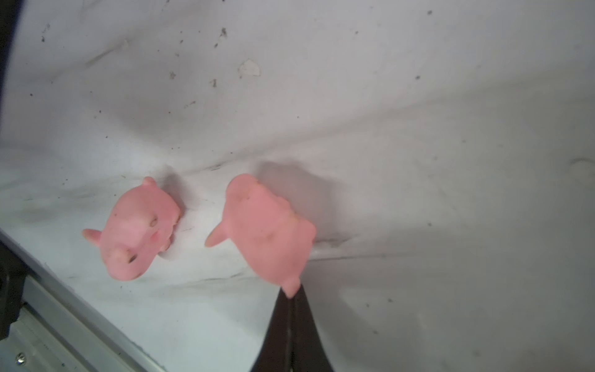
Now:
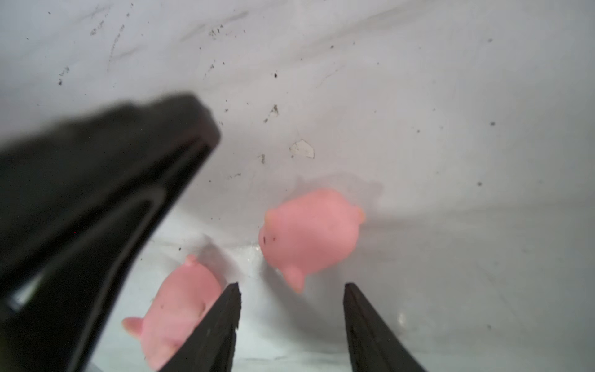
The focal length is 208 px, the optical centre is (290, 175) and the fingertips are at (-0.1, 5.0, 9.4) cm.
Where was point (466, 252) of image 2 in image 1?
[406, 150]
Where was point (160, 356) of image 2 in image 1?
[114, 259]
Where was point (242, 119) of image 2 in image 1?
[195, 48]
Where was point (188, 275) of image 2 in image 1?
[143, 191]
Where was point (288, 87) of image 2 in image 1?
[235, 10]
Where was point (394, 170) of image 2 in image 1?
[334, 76]
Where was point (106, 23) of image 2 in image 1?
out of view
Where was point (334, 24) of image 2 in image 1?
out of view
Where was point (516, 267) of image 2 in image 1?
[454, 160]
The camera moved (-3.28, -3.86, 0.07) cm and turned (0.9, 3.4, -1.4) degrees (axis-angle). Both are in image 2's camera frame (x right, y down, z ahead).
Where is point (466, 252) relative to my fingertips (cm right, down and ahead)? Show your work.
Same point in image 1: (406, 150)
Lens distortion: small
Corrected for the turn = (406, 150) rotated by (-0.9, -3.4, 1.4) degrees = (391, 157)
Disparity in y = 157 - 252 = -95 px
Pixels from centre = 157 - 175 = -18 px
Depth = (focal length · move down - pixels from centre · move ahead) / disparity = (208 · (-3.86) - (-18) · 0.07) / (-95) = (-802.88 - (-1.26)) / (-95) = -801.62 / (-95) = 8.4 cm
Right of the camera ≈ 7.2 cm
Down from the camera ≈ 2.9 cm
From the fingertips = (right, down, depth) - fingertips = (7.2, 2.9, 8.4) - (-0.1, 5.0, 9.4) = (7.3, -2.1, -1.0) cm
Is that point where the fingertips would close? no
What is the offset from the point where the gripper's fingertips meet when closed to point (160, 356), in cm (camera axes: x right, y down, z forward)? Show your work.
Same point in image 1: (114, 259)
Lens distortion: small
Corrected for the turn = (114, 259) rotated by (-0.9, -3.4, 1.4) degrees = (88, 263)
Disparity in y = 263 - 356 = -93 px
Pixels from centre = 263 - 175 = 88 px
Depth = (focal length · move down - pixels from centre · move ahead) / disparity = (208 · (-3.86) - 88 · 0.07) / (-93) = (-802.88 - 6.16) / (-93) = -809.04 / (-93) = 8.7 cm
Right of the camera ≈ -5.4 cm
Down from the camera ≈ 7.1 cm
From the fingertips = (right, down, depth) - fingertips = (-5.4, 7.1, 8.7) - (-0.1, 5.0, 9.4) = (-5.3, 2.1, -0.7) cm
Is that point where the fingertips would close? no
